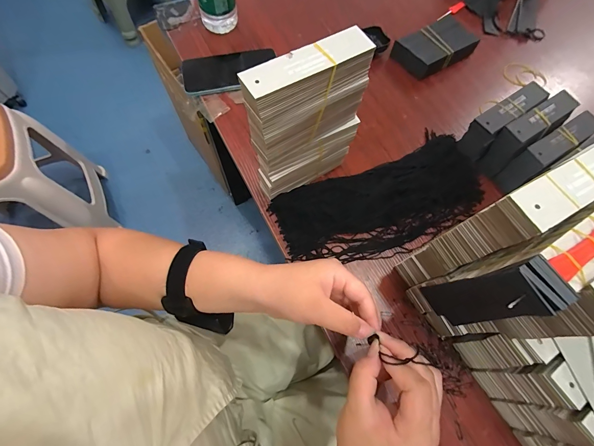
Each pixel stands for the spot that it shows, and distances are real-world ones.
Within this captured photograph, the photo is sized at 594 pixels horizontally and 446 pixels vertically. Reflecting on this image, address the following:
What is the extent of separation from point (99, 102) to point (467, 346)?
1881 millimetres

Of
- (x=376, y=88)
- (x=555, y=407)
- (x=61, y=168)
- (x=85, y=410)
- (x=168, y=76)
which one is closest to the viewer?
(x=85, y=410)

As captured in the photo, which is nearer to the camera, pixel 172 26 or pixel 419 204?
pixel 419 204

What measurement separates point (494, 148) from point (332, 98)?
0.273 meters

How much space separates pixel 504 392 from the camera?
1.103ft

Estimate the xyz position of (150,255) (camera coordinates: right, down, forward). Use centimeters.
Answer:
(-15.8, 3.5, 33.0)

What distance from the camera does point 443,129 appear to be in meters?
0.532

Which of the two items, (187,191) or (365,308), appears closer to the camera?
(365,308)

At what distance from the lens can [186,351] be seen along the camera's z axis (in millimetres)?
287

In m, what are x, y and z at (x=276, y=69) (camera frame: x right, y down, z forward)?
(-0.018, -0.133, 0.266)

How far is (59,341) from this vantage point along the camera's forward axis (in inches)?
7.65

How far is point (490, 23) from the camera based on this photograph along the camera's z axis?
60.1cm

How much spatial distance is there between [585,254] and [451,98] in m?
0.438

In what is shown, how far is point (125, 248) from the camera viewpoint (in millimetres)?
332

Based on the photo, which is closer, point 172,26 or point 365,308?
point 365,308

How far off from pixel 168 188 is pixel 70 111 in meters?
0.827

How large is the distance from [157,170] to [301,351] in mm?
1082

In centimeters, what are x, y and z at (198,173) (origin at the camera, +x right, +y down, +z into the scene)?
(-40.6, -20.3, 126.1)

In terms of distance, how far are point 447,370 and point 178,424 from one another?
12.07 inches

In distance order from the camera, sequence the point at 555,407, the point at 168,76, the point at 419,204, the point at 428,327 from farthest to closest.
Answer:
the point at 168,76
the point at 419,204
the point at 428,327
the point at 555,407

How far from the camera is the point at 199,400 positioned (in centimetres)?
25.2

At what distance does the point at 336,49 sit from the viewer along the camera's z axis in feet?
0.908

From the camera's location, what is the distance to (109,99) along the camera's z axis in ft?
5.098
